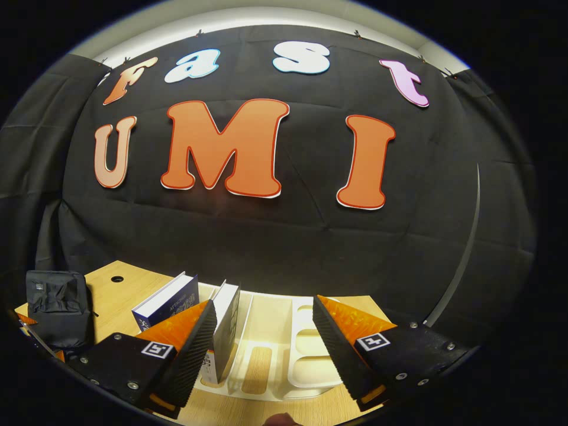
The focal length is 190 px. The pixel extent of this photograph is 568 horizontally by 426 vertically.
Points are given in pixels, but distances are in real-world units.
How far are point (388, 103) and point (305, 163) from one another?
0.399 meters

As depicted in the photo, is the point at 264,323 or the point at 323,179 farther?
the point at 323,179

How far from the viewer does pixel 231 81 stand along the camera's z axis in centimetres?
42.8

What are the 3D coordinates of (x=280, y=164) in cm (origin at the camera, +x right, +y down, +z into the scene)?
(-0.6, -14.4, 47.9)

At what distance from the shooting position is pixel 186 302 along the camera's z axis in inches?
10.53

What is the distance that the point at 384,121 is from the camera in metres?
0.460

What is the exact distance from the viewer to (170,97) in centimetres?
42.6

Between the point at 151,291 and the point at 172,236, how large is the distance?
0.240m

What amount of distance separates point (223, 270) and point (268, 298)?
11.10 inches

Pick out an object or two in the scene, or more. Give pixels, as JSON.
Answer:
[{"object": "cream bookshelf", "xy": [284, 349]}]

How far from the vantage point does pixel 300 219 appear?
52.0 cm

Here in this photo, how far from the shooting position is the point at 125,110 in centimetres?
41.5

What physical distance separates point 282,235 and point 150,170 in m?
0.472

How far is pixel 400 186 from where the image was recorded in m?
0.505

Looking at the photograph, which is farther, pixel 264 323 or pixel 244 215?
pixel 244 215

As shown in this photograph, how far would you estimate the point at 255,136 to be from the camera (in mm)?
456

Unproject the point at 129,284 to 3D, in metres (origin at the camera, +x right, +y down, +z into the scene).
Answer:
(-0.544, 0.295, 0.460)
